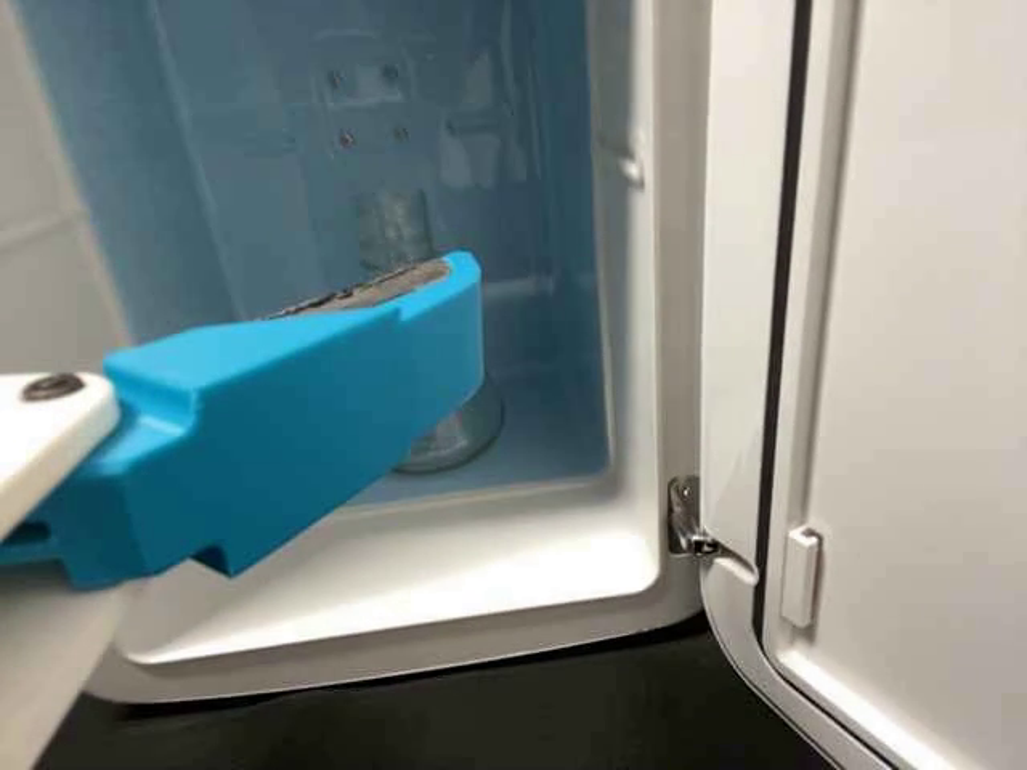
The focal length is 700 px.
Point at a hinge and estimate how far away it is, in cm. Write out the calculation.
Pixel: (690, 541)
Edge pixels: (690, 477), (695, 555)
Span in pixels = sqrt((695 - 690)^2 + (555 - 477)^2) = 78 px
Physical span ≈ 2.9 cm
Distance from the camera = focal length * physical span / span in pixels = 700 * 2.9 / 78 = 26.0 cm
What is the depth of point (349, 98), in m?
0.380
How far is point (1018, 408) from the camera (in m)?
0.151
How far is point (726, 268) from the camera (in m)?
0.208
